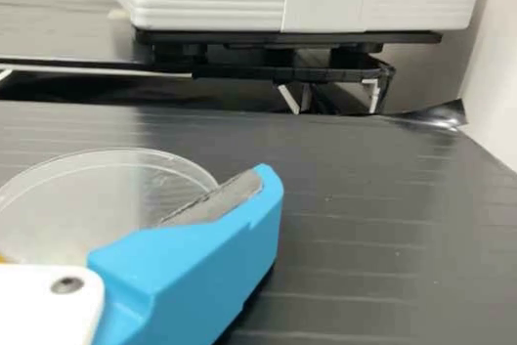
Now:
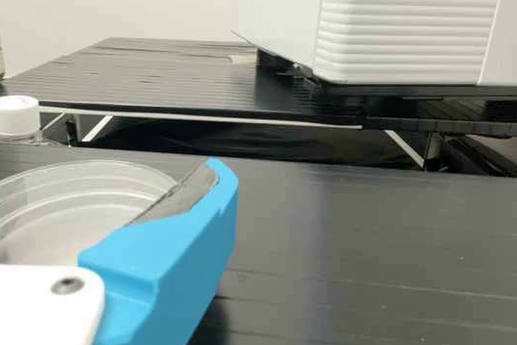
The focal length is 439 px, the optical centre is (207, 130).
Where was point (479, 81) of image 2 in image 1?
[282, 28]
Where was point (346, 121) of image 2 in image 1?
[177, 69]
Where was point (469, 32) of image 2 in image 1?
out of view
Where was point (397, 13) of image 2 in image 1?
out of view
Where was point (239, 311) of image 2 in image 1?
out of view
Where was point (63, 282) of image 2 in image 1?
on the gripper
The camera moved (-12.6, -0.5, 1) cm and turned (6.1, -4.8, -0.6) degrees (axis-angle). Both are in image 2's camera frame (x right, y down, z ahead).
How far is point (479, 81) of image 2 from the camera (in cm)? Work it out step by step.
Match in image 1: (282, 28)
Lens distortion: small
Without the rotation = (282, 28) rotated by (-6.1, 4.8, 0.6) degrees = (320, 76)
Disparity in x = 320 − 479 = -159 px
Pixels from centre = 320 − 207 = 113 px
Depth = (focal length × move right − pixels from centre × move ahead) ÷ disparity = (439 × (-12.6) − 113 × 1) ÷ (-159) = (-5531.4 − 113) ÷ (-159) = -5644.4 ÷ (-159) = 35.5 cm
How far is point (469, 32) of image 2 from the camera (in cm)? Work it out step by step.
Match in image 1: out of view, so can't triangulate
Depth ≈ 34.4 cm
